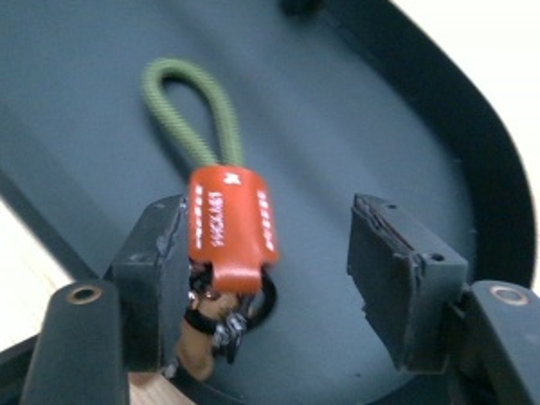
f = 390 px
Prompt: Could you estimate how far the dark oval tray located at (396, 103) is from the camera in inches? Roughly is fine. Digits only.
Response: 7

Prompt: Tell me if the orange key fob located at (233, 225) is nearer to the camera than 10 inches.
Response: Yes.

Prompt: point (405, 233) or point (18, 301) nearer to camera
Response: point (405, 233)

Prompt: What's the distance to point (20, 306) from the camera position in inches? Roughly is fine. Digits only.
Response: 5

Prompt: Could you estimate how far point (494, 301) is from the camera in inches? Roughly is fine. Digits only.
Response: 3

